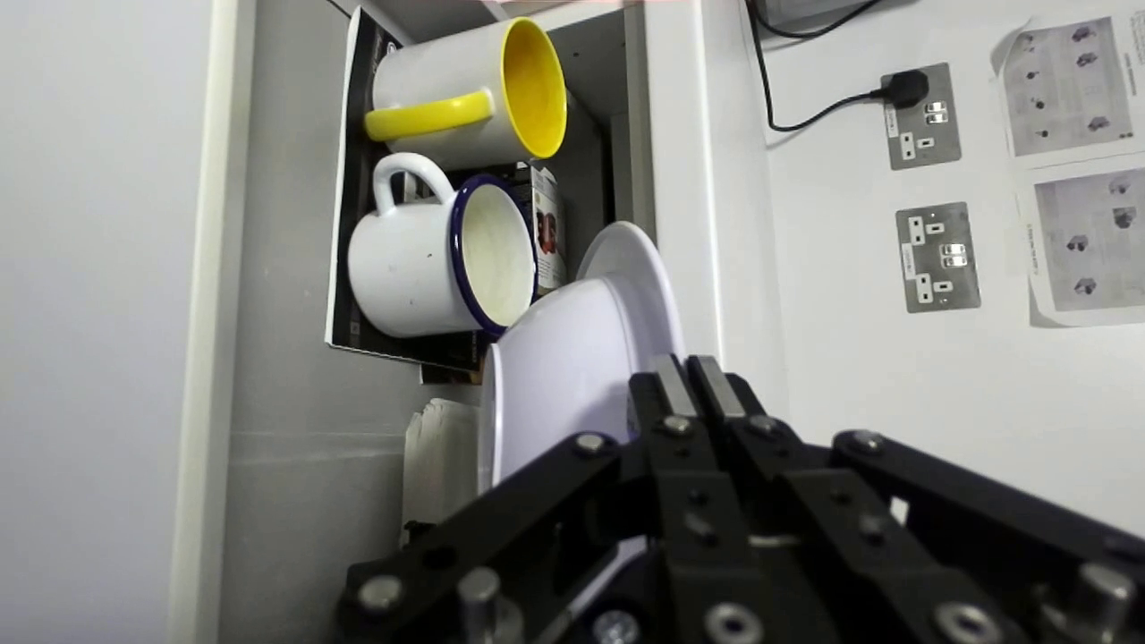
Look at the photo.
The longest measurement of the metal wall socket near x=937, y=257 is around 14 cm.
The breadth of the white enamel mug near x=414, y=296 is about 11 cm.
